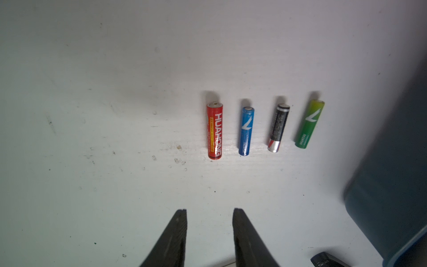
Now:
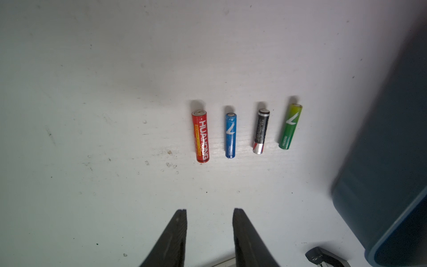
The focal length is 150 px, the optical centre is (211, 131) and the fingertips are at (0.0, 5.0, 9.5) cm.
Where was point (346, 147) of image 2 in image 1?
[363, 149]
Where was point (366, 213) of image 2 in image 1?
[387, 219]
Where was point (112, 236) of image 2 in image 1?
[112, 236]
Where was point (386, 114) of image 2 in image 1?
[412, 114]
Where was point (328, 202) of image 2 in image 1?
[340, 206]
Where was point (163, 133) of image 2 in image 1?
[174, 126]
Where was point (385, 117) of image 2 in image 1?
[411, 117]
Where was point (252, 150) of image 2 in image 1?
[266, 148]
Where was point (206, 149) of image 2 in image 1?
[220, 144]
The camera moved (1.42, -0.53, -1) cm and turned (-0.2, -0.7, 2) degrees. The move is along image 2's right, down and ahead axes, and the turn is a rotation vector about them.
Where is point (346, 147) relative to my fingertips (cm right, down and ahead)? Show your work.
Same point in image 1: (363, 149)
Lens distortion: small
With the camera's turn undone = (363, 149) rotated by (0.2, 0.7, -2) degrees = (367, 143)
Shift in x = 367 − 346 = 21 px
Pixels from centre = 367 − 211 = 156 px
Depth = (focal length × move right − pixels from centre × move ahead) / shift = (150 × 1.42 − 156 × (-1)) / 21 = (213 − (-156)) / 21 = 369 / 21 = 17.6 cm
Right of the camera ≈ 15.9 cm
Down from the camera ≈ 1.7 cm
From the fingertips = (right, down, depth) − fingertips = (15.9, 1.7, 17.6) − (0.0, 5.0, 9.5) = (15.9, -3.3, 8.1) cm
Between the fingers? no
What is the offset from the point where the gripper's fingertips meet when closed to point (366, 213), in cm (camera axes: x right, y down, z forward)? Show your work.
Same point in image 1: (387, 219)
Lens distortion: small
With the camera's turn undone = (387, 219) rotated by (0.2, 0.7, -2) degrees = (394, 213)
Shift in x = 394 − 366 = 28 px
Pixels from centre = 394 − 211 = 183 px
Depth = (focal length × move right − pixels from centre × move ahead) / shift = (150 × 1.42 − 183 × (-1)) / 28 = (213 − (-183)) / 28 = 396 / 28 = 14.1 cm
Right of the camera ≈ 14.6 cm
Down from the camera ≈ 7.2 cm
From the fingertips = (right, down, depth) − fingertips = (14.6, 7.2, 14.1) − (0.0, 5.0, 9.5) = (14.6, 2.2, 4.6) cm
Between the fingers? no
